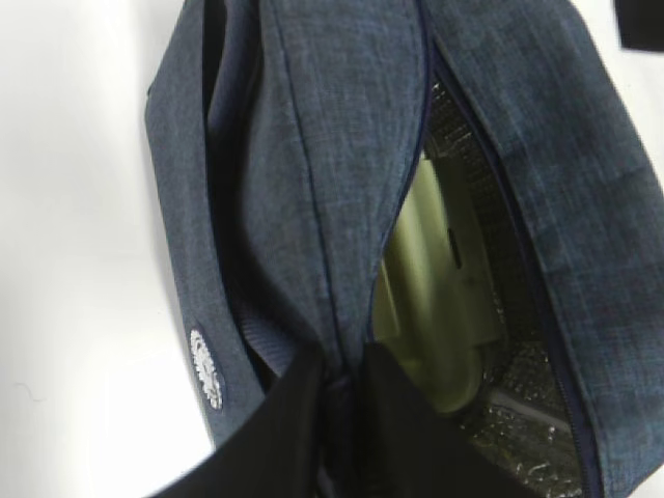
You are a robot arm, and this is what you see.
How much more remote from the camera is pixel (x=60, y=126) than pixel (x=328, y=260)? Answer in millimeters. -> Approximately 189 mm
depth from camera for pixel (x=300, y=330)
Answer in millimeters. -> Approximately 115 mm
What's the distance to pixel (x=103, y=181) from the camera position? Answer in millimeters. -> Approximately 296 mm
Along the viewing direction, how far away is pixel (x=61, y=339)? Answer in millimeters. -> Approximately 278 mm
